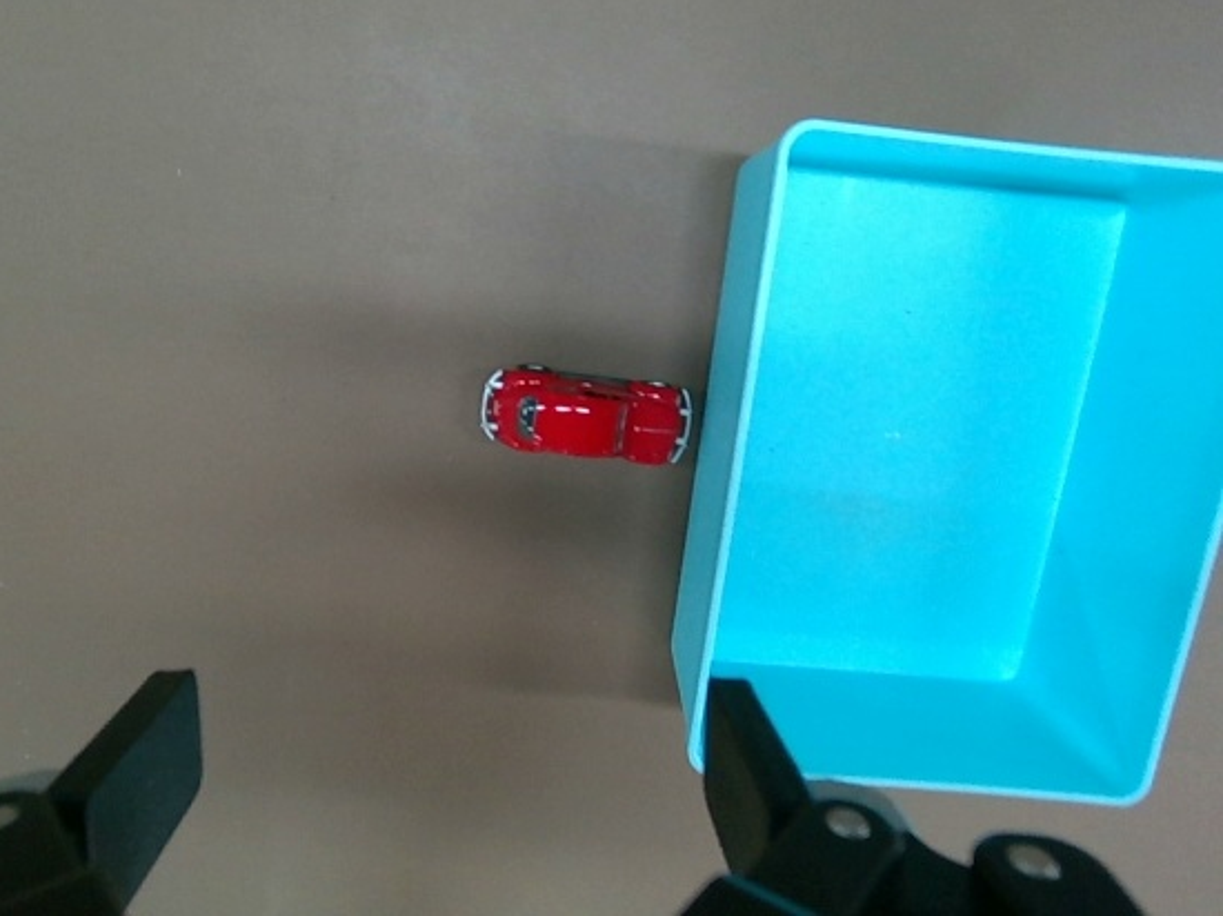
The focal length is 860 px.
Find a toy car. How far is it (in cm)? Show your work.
Position in the image: (539, 410)
Edge pixels: (484, 401), (691, 431)
Span in the image = √((691 - 484)² + (431 - 401)²) = 209 px
Real span ≈ 11.7 cm
Depth = focal length × real span / span in the image = 860 × 11.7 / 209 = 48.1 cm
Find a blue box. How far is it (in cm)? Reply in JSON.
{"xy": [952, 543], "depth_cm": 51.6}
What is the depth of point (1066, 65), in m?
0.463
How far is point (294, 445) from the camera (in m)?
0.498
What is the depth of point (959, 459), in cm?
50.6
